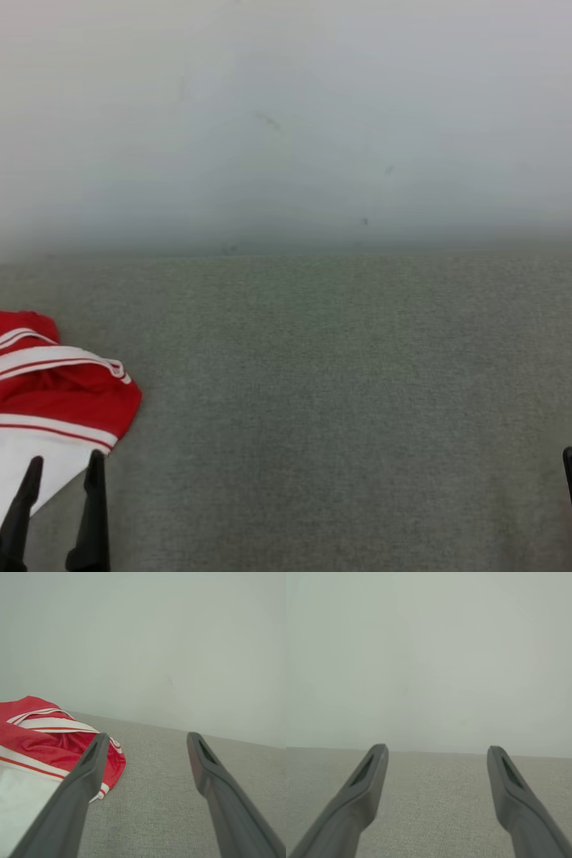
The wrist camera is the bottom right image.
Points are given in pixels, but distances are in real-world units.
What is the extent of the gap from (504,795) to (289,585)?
2.651 ft

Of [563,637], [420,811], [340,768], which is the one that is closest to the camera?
[420,811]

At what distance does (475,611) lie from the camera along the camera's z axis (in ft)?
1.944

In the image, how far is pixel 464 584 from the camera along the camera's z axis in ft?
1.921

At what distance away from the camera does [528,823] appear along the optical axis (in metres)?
0.069

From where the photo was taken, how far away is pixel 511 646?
23.22 inches

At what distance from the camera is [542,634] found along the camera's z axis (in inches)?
22.29

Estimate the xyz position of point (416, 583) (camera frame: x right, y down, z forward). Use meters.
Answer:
(-0.029, -0.303, 0.613)

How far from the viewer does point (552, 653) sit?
1.869ft

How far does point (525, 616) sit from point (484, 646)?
0.106m

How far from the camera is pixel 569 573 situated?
0.526 metres

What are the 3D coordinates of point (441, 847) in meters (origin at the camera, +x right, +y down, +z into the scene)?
(0.013, 0.137, 0.252)

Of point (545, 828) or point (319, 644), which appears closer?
point (545, 828)

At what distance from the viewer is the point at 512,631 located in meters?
0.582

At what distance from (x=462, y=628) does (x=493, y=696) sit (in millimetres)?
177

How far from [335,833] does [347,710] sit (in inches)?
27.86

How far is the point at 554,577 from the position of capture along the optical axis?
1.756ft

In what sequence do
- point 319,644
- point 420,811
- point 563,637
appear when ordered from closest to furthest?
point 420,811 < point 563,637 < point 319,644

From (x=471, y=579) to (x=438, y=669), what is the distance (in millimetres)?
210

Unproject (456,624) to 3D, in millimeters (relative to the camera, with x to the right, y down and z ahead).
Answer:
(64, -212, 611)

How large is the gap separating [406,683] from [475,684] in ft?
0.595

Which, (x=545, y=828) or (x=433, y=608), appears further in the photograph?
(x=433, y=608)
